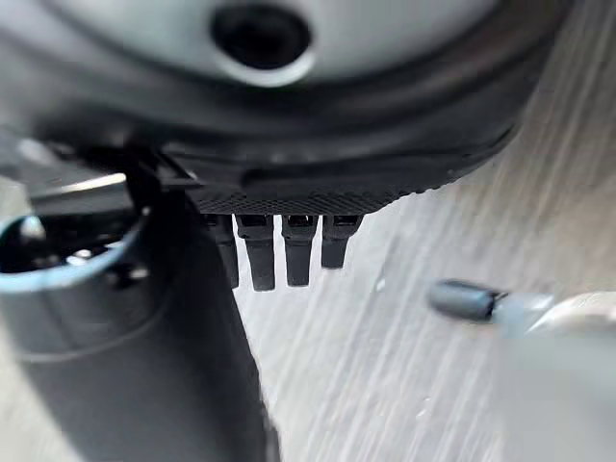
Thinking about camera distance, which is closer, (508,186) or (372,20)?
(372,20)

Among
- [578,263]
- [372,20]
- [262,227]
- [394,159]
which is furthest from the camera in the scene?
[578,263]

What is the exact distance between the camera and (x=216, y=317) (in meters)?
0.062

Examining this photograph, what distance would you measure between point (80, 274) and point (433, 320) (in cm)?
65.3

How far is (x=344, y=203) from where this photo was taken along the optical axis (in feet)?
0.271

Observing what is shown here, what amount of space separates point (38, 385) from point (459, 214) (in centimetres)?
67.6

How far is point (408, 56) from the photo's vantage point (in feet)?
0.146

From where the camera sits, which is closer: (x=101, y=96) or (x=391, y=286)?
(x=101, y=96)

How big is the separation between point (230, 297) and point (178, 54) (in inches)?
1.89

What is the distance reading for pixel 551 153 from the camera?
1.888 feet

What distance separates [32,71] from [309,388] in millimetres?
760

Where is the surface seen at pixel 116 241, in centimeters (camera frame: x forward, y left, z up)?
(5.0, 3.2, 0.0)

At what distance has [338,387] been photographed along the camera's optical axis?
66.7cm

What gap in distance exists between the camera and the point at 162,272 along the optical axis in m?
0.051

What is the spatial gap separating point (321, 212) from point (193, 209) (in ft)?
0.124

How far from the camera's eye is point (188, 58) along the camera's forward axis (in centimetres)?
4.2

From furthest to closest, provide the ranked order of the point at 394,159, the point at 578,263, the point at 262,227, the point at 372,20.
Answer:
the point at 578,263 > the point at 262,227 > the point at 394,159 > the point at 372,20

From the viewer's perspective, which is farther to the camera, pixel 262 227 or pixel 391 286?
pixel 391 286

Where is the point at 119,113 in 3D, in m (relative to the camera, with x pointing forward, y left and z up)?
(0.046, 0.029, 0.020)

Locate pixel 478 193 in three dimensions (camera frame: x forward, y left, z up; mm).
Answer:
(605, -357, 100)

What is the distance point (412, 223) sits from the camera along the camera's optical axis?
0.640m

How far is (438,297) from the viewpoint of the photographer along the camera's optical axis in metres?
0.598
